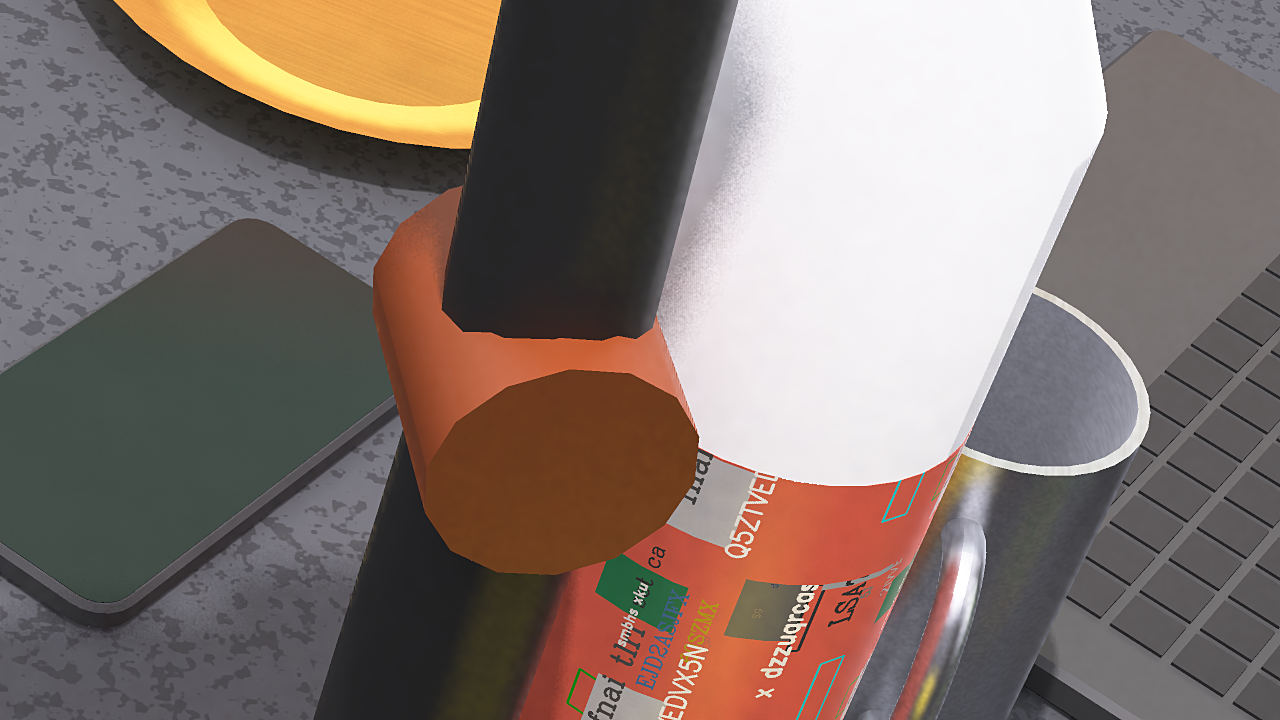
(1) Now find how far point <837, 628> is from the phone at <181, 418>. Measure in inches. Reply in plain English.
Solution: 8.8 inches
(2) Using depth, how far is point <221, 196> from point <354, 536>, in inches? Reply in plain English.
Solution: roughly 5.4 inches
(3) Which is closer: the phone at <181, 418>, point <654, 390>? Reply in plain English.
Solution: point <654, 390>
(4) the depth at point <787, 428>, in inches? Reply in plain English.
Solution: I'd say 26.9 inches.
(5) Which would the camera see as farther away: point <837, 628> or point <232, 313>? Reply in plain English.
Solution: Point <232, 313> is more distant.
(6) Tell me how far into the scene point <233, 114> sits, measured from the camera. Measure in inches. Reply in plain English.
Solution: It's about 39.4 inches away.
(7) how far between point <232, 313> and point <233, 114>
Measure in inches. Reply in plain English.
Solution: 4.0 inches or so.
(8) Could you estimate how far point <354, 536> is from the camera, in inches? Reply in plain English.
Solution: The depth is 34.5 inches.
